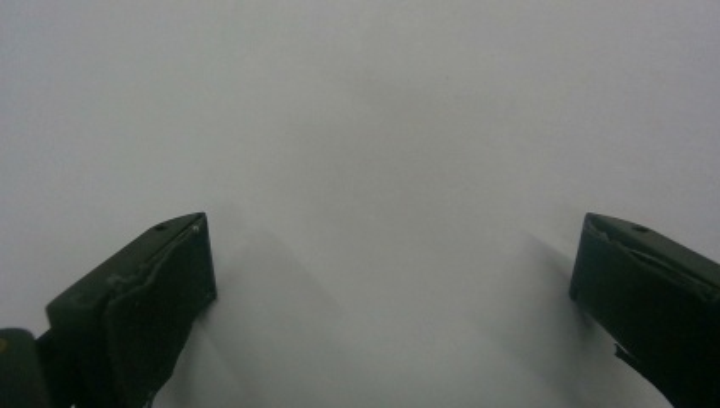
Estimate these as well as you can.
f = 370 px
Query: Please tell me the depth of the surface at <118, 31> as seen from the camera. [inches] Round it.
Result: 6 inches.
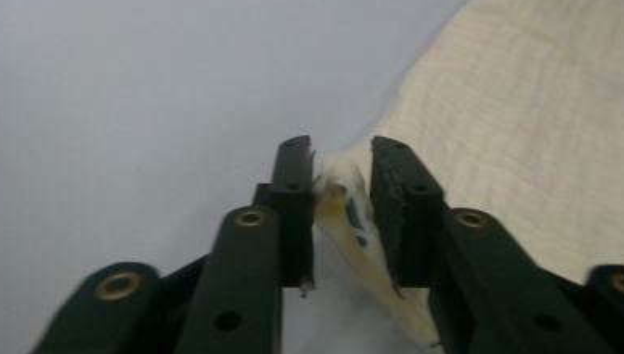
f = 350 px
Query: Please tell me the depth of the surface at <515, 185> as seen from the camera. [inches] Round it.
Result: 6 inches.
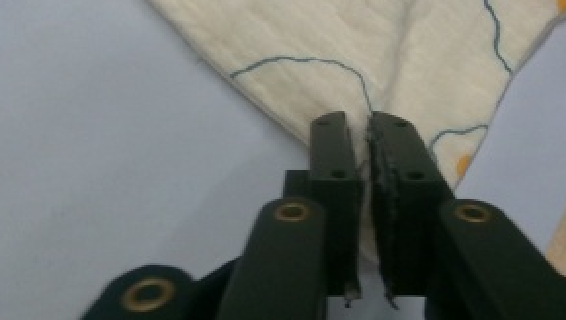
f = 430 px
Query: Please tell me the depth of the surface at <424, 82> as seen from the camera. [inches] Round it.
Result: 5 inches.
